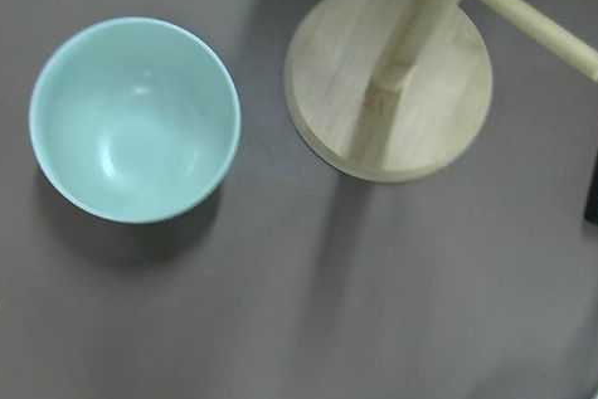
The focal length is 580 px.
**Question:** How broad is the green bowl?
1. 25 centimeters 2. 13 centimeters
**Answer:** 2

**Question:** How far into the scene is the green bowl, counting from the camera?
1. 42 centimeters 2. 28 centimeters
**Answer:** 1

